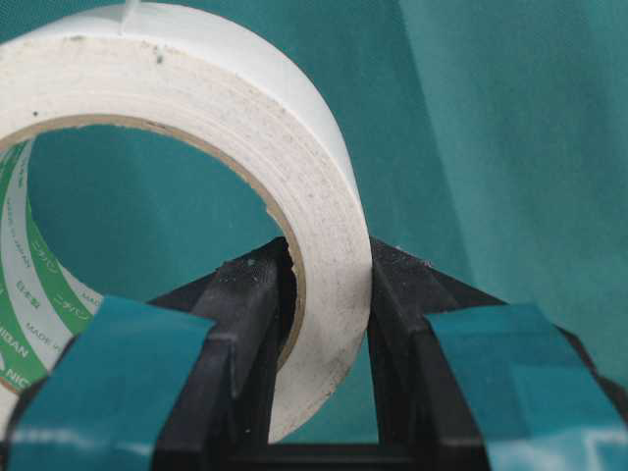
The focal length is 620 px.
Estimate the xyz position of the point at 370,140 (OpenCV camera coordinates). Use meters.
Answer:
(0.033, -0.044, 0.300)

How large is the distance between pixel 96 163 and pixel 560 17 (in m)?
0.230

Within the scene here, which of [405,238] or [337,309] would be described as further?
[405,238]

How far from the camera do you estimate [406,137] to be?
0.299m

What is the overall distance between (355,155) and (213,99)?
198mm

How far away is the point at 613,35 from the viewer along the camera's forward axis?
284mm

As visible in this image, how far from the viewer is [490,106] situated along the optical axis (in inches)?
11.55

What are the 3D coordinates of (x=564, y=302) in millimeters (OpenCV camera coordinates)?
(130, 35, 309)

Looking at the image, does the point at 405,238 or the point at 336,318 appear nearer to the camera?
the point at 336,318

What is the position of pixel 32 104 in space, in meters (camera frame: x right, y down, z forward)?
(-0.047, -0.022, 0.108)

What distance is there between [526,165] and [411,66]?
0.237 feet

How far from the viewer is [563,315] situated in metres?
0.311

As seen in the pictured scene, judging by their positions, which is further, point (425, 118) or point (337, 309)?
point (425, 118)

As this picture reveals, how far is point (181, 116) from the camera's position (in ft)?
0.363

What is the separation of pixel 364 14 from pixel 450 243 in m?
0.117

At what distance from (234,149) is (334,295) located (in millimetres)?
38

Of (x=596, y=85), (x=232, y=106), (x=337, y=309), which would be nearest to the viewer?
(x=232, y=106)

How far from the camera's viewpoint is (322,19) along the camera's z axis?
11.42 inches

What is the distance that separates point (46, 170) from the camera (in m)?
0.308

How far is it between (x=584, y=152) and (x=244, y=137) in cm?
23.2

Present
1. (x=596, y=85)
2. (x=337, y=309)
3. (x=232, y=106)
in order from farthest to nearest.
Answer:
(x=596, y=85) > (x=337, y=309) > (x=232, y=106)

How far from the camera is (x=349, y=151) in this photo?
0.990 feet

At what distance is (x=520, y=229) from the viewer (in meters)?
0.303
